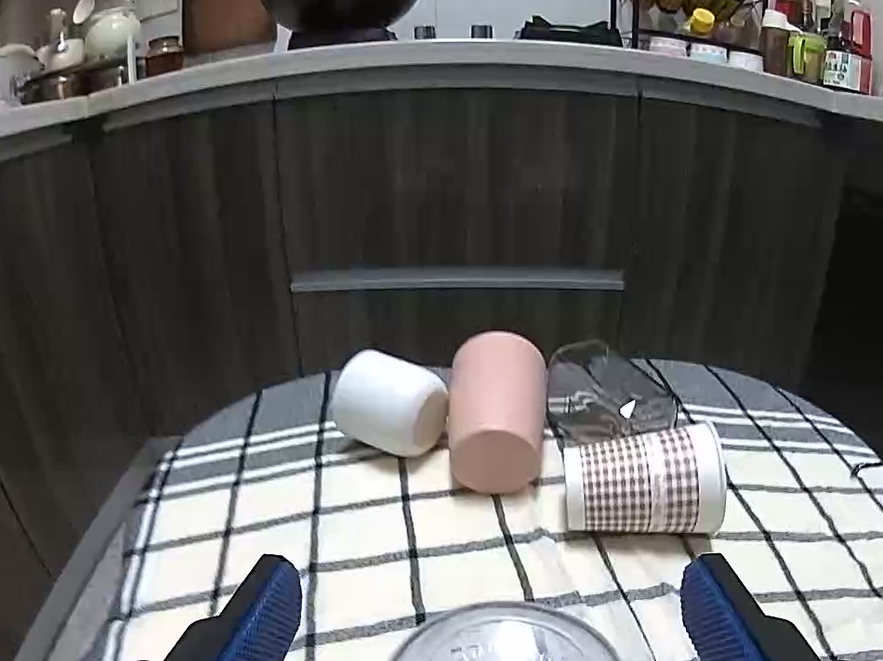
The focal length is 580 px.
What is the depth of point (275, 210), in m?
0.881
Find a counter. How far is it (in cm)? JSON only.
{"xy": [459, 58], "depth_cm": 75.7}
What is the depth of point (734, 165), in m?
0.876
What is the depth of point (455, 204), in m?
0.902
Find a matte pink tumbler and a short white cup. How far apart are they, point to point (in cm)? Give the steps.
Matte pink tumbler: pixel (494, 423), depth ~ 35.8 cm
Short white cup: pixel (388, 400), depth ~ 38.9 cm
Offset across the image ~ 7.4 cm
Depth offset = 38.9 - 35.8 = 3.1 cm
Distance = sqrt(offset across the image**2 + depth offset**2) = sqrt(7.4**2 + 3.1**2) = 8.0 cm
